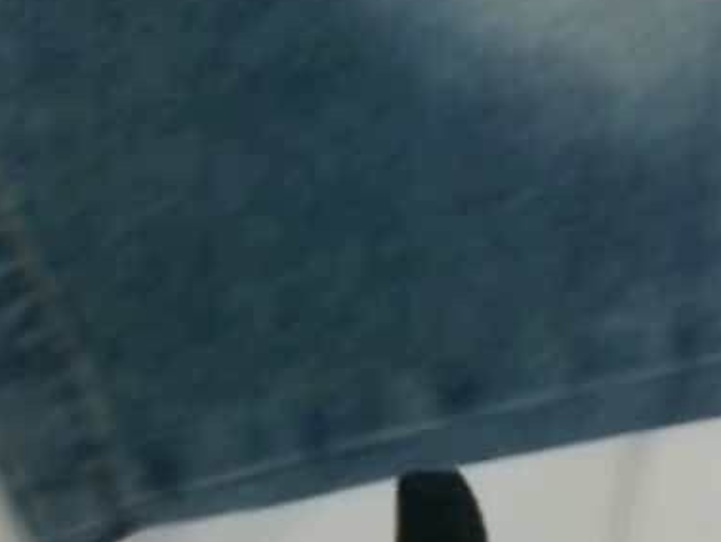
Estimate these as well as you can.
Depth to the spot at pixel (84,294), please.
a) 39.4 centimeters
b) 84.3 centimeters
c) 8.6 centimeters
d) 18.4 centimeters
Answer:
d
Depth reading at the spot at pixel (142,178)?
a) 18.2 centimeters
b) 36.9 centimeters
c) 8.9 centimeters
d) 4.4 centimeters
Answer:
a
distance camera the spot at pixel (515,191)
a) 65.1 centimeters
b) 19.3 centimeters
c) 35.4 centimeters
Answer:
b
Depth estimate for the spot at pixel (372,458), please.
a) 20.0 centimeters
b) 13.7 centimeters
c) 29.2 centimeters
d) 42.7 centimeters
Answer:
a
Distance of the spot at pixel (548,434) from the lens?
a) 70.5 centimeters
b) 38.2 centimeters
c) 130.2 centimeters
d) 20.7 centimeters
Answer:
d
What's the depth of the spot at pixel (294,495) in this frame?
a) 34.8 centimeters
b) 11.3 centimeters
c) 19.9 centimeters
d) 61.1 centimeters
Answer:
c
